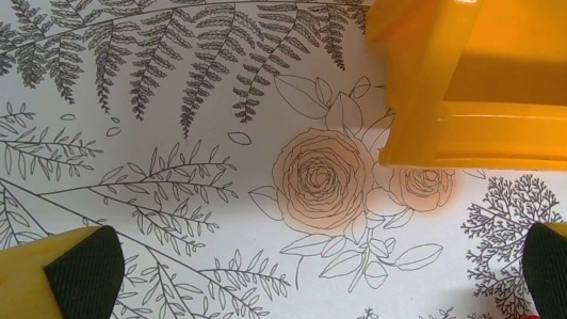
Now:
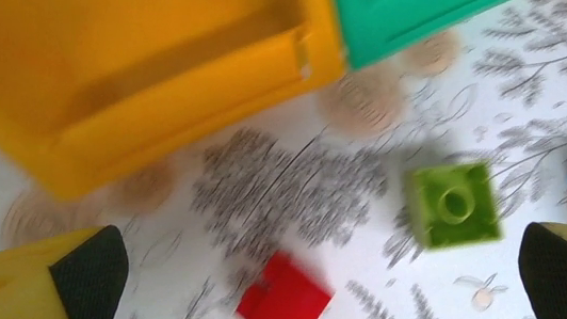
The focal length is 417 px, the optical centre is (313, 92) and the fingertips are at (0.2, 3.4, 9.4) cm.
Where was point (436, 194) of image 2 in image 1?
out of view
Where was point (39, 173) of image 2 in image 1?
[398, 130]
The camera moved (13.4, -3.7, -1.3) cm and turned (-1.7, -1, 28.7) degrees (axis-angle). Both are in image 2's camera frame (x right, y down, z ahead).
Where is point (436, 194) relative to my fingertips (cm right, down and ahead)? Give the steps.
In image 1: out of view, so can't triangulate
Depth ≈ 16.8 cm
Right of the camera = (x − centre x) × depth / focal length = (436 − 313) × 16.8 / 417 = 5.0 cm
Down from the camera = (y − centre y) × depth / focal length = (194 − 92) × 16.8 / 417 = 4.1 cm
Offset = (right, down, depth) − fingertips = (5.0, 4.1, 16.8) − (0.2, 3.4, 9.4) = (4.8, 0.7, 7.4) cm
Between the fingers? no
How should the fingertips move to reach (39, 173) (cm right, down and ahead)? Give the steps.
In image 1: (398, 130)
Lens distortion: small
Without the rotation = (398, 130) rotated by (1.7, 1, -28.7) degrees = (410, 71)
Shift in x = 410 − 39 = 371 px
Pixels from centre = 410 − 313 = 97 px
Depth = (focal length × move right − pixels from centre × move ahead) / shift = (417 × 13.4 − 97 × (-1.3)) / 371 = (5587.8 − (-126.1)) / 371 = 5713.9 / 371 = 15.4 cm
Right of the camera ≈ -10.3 cm
Down from the camera ≈ 3.0 cm
Offset = (right, down, depth) − fingertips = (-10.3, 3.0, 15.4) − (0.2, 3.4, 9.4) = (-10.5, -0.4, 6.0) cm
Between the fingers? no
